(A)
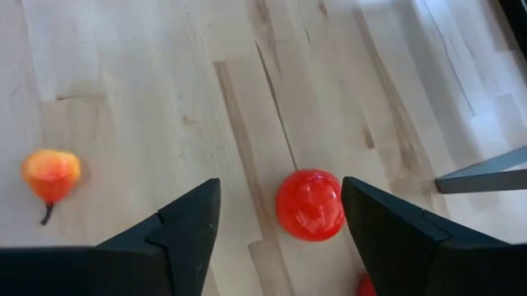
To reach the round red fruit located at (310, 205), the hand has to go right.
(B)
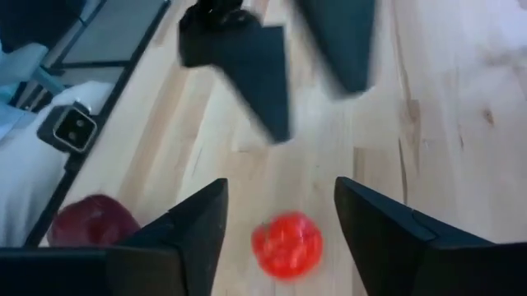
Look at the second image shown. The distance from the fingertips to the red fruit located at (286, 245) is 4 inches.
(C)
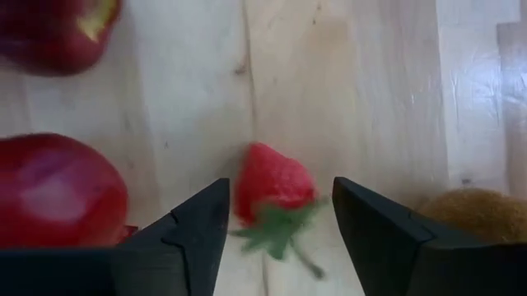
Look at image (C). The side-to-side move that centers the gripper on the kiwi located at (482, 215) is 3 inches right.
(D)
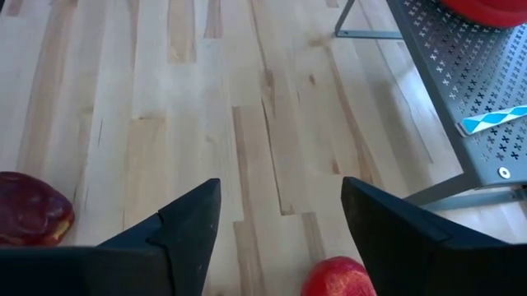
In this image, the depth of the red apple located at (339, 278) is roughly 9 inches.
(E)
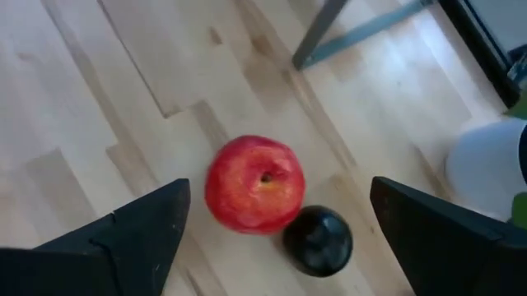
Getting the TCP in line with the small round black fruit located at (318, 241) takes 1 inch right and 3 inches down.
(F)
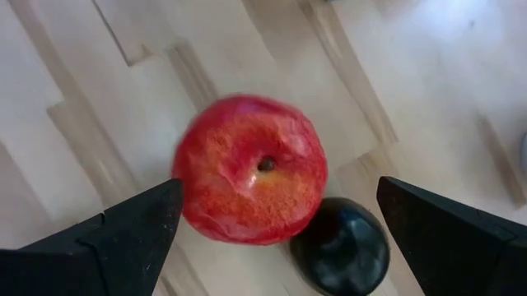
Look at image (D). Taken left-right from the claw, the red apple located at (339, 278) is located 2 inches right.
